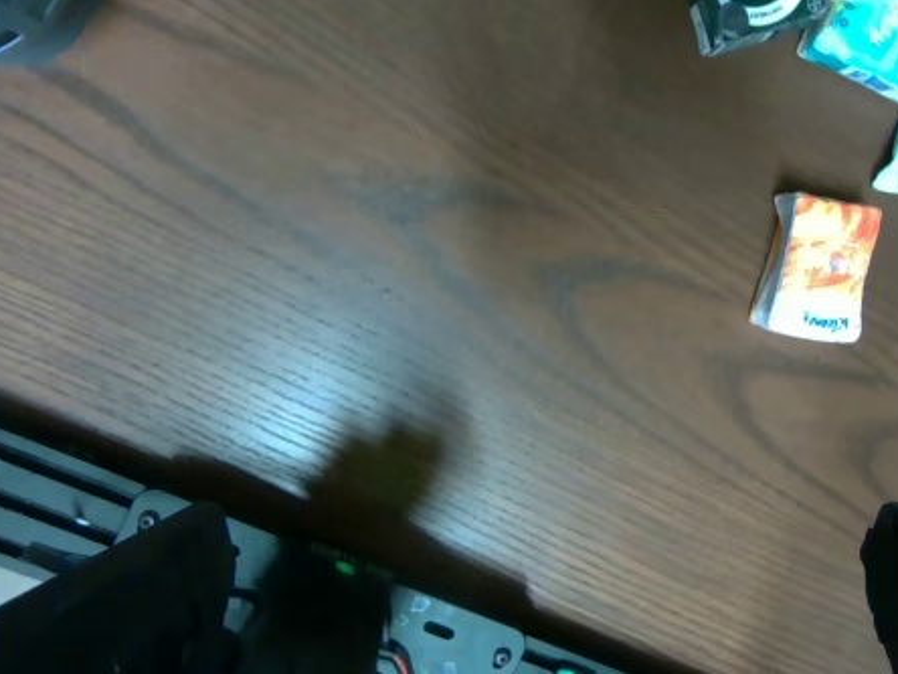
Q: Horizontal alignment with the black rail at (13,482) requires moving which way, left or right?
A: left
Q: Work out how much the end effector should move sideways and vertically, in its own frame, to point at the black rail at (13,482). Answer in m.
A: 0.244 meters to the left, 0.131 meters down
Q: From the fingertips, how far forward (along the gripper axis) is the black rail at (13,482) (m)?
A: 0.163 meters
